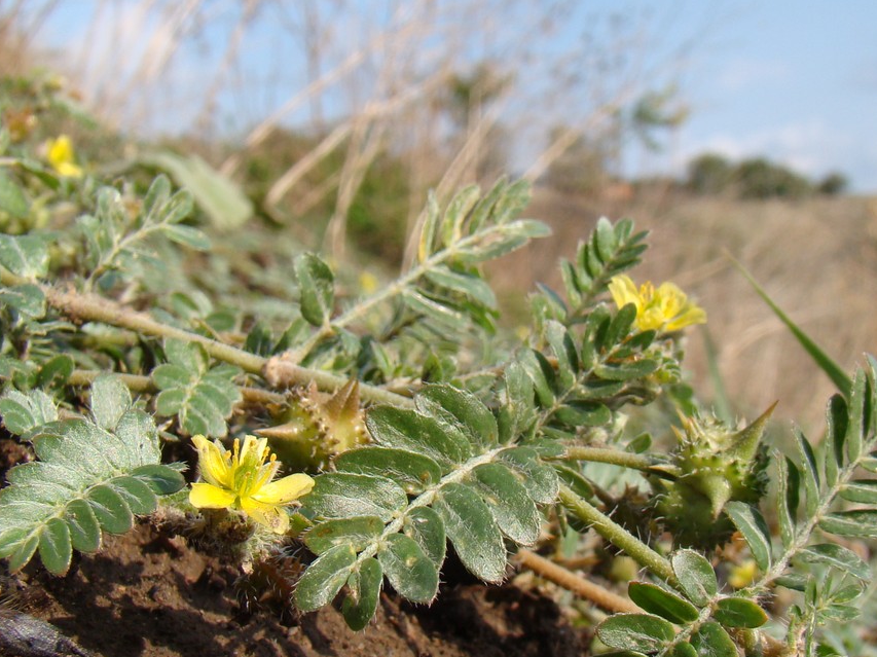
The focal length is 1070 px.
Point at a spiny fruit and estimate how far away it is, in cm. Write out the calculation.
Pixel: (709, 480)
Endpoints: (674, 542), (774, 404)
Apparent size = √((774 - 674)² + (542 - 404)²) = 170 px
Real size ≈ 1.6 cm
Depth = focal length × real size / apparent size = 1070 × 1.6 / 170 = 10.1 cm
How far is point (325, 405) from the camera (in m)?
0.104
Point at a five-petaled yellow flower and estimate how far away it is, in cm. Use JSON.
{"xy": [246, 481], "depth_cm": 9.5}
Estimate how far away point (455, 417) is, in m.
0.097
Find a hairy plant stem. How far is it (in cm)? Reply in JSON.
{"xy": [131, 316], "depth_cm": 11.5}
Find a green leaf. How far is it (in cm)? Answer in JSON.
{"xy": [393, 466], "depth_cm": 9.2}
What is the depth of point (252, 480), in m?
0.095
